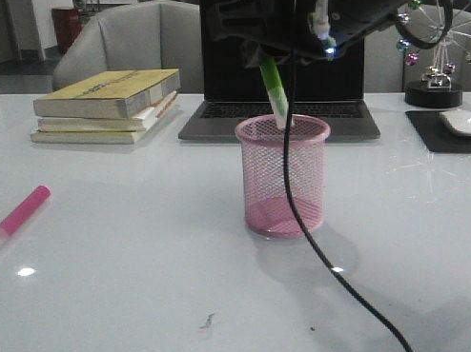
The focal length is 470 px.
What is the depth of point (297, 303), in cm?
36.3
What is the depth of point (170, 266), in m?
0.409
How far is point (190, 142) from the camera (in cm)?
69.6
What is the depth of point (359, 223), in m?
0.477
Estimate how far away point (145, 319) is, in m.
0.348
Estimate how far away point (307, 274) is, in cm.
39.9
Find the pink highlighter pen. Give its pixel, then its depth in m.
(9, 224), 0.444 m
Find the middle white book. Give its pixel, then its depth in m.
(143, 121), 0.701 m
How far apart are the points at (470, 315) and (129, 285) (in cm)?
26.9
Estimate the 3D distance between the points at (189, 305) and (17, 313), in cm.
12.8
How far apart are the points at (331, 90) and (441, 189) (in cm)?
39.4
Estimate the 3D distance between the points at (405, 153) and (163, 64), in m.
0.831
